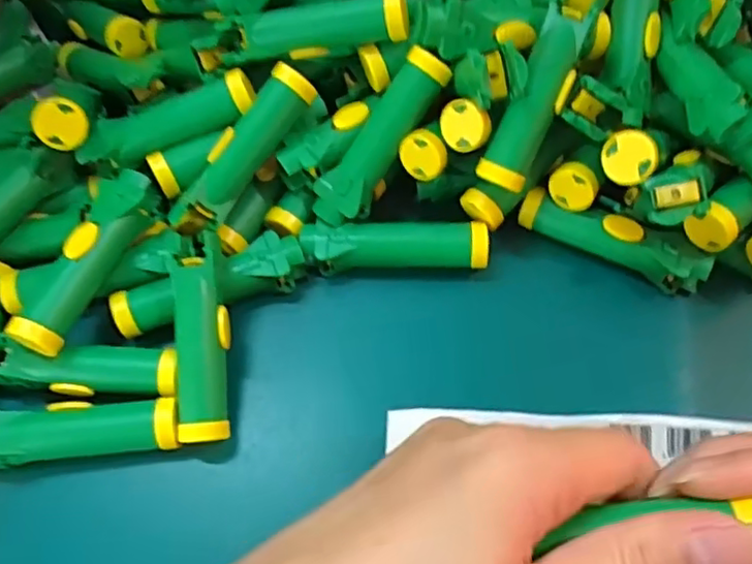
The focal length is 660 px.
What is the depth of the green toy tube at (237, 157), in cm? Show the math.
Endpoints: (296, 69), (178, 227)
Actual span ~ 8.3 cm
Apparent span = sqrt((296 - 178)**2 + (227 - 69)**2) = 197 px
Distance from the camera = focal length * actual span / apparent span = 660 * 8.3 / 197 = 27.8 cm
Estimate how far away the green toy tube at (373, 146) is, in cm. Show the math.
Endpoints: (440, 59), (323, 222)
Actual span ~ 8.6 cm
Apparent span = sqrt((440 - 323)**2 + (222 - 59)**2) = 201 px
Distance from the camera = focal length * actual span / apparent span = 660 * 8.6 / 201 = 28.2 cm
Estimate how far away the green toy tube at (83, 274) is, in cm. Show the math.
Endpoints: (133, 170), (12, 340)
Actual span ~ 8.5 cm
Apparent span = sqrt((133 - 12)**2 + (340 - 170)**2) = 209 px
Distance from the camera = focal length * actual span / apparent span = 660 * 8.5 / 209 = 26.8 cm
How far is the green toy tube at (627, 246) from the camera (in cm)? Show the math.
Endpoints: (526, 195), (708, 278)
Actual span ~ 8.7 cm
Apparent span = sqrt((708 - 526)**2 + (278 - 195)**2) = 200 px
Distance from the camera = focal length * actual span / apparent span = 660 * 8.7 / 200 = 28.7 cm
